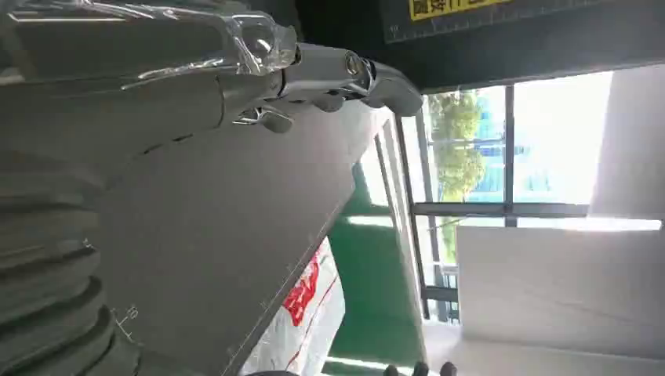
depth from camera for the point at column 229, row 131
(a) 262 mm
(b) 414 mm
a
